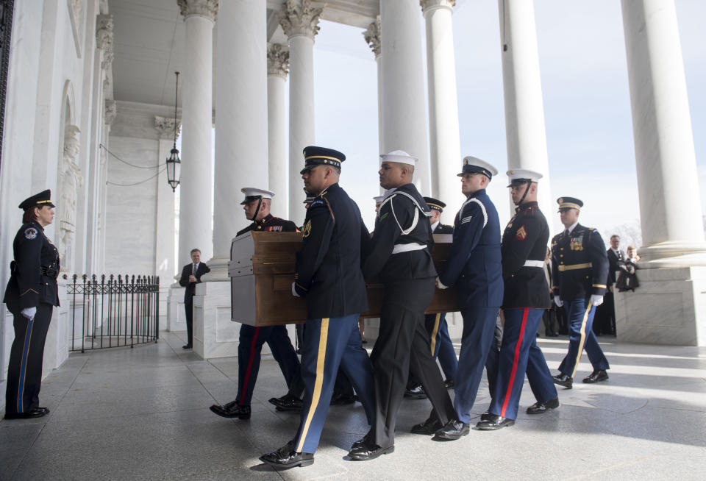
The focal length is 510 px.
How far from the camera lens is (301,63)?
18.7 metres

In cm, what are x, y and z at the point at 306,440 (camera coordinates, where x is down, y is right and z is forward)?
(148, -35, 380)

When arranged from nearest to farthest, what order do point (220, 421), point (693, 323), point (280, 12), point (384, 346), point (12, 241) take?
point (384, 346) < point (220, 421) < point (12, 241) < point (693, 323) < point (280, 12)

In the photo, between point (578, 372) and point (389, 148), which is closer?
point (578, 372)

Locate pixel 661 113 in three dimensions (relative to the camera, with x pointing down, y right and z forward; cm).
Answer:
(-273, 664, 1102)

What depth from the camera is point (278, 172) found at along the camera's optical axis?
66.1 ft

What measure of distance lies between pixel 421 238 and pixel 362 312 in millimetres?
812

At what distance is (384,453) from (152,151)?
28.8m

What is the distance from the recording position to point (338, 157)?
432cm

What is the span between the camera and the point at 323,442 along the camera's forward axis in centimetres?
436

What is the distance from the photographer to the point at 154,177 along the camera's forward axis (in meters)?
29.2

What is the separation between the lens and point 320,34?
92.4 ft

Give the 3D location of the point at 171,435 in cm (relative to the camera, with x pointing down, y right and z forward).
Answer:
(173, -161, 455)

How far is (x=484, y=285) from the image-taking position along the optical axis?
466cm

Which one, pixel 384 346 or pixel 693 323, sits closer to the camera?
pixel 384 346

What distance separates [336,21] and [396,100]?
12413 mm

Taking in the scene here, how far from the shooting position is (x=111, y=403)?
19.8ft

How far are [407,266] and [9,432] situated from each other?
13.3 ft

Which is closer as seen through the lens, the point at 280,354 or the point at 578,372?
the point at 280,354

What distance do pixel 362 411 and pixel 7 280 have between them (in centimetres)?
437

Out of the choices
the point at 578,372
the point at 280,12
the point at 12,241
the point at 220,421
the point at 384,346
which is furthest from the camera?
the point at 280,12

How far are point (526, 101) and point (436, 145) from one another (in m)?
3.82

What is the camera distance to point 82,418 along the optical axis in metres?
5.34
